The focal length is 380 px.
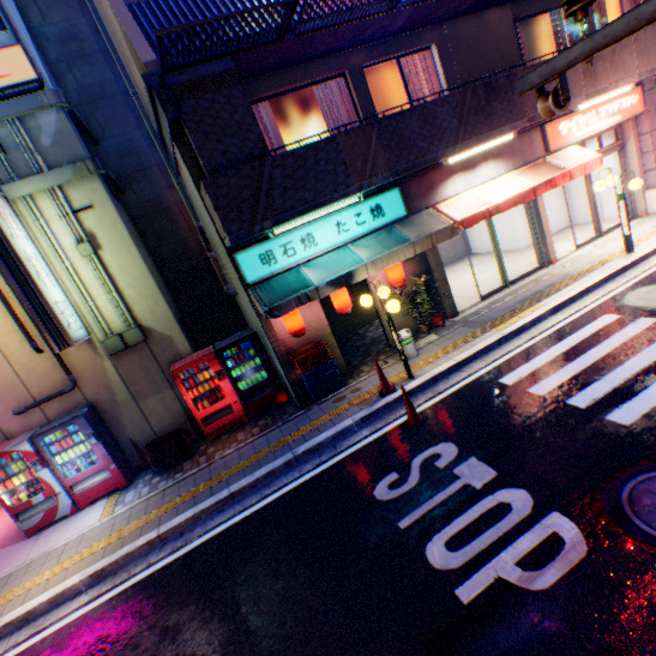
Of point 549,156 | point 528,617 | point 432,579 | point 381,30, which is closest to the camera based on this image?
point 528,617

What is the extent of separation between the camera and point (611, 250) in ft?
37.0

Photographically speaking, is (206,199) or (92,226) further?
(92,226)

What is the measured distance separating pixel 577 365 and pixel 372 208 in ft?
18.4

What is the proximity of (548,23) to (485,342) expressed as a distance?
33.4ft

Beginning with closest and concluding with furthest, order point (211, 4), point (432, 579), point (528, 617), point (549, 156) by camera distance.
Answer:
point (528, 617), point (432, 579), point (211, 4), point (549, 156)

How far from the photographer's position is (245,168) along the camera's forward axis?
7418 millimetres

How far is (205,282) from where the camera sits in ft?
41.5

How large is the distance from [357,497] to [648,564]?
3650 millimetres

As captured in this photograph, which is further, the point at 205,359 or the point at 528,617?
the point at 205,359

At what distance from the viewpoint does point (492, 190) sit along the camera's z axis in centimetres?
1026

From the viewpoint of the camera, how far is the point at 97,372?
9696 millimetres

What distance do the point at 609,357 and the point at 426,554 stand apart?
5.01 meters

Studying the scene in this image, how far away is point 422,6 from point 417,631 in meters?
11.2

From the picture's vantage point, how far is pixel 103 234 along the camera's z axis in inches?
369

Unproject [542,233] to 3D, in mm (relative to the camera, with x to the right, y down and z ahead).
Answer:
(6658, -2932, 11726)

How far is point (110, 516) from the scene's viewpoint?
27.3ft

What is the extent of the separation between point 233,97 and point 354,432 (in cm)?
690

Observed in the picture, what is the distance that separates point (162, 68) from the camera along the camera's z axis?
6.64 metres

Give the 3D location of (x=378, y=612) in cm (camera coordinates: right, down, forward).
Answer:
(57, 319, 423)

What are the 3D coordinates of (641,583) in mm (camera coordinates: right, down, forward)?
(2939, 2395, 3469)

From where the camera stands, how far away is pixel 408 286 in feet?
35.6
